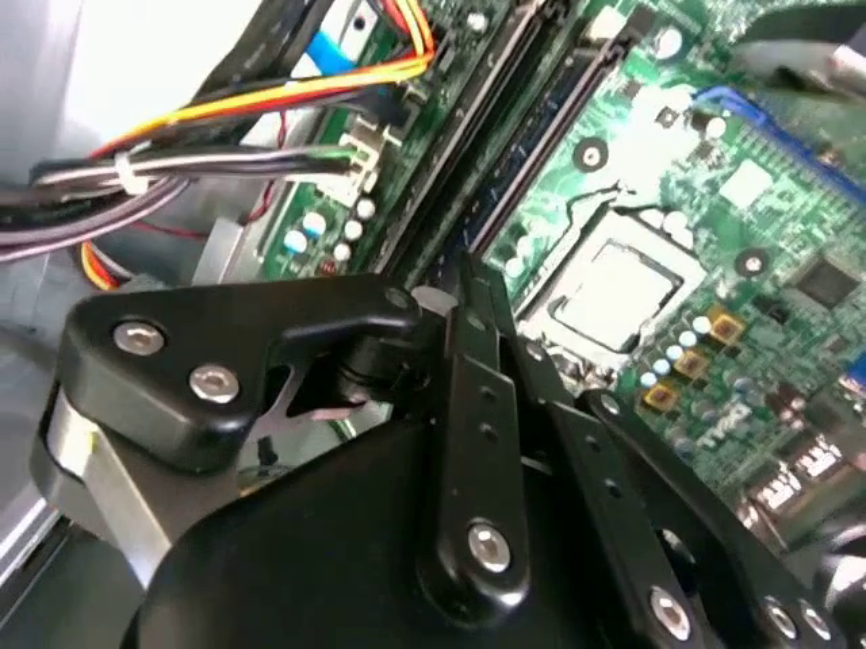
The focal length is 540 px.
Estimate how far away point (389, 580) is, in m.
0.063
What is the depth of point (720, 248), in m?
0.193
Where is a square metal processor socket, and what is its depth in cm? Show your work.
Pixel: (627, 276)
Opposite edges: (560, 345), (664, 235)
Apparent size = sqrt((664 - 560)^2 + (345 - 235)^2) = 151 px
Actual size: about 5.5 cm
Depth = focal length * actual size / apparent size = 540 * 5.5 / 151 = 19.7 cm
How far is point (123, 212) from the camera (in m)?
0.138
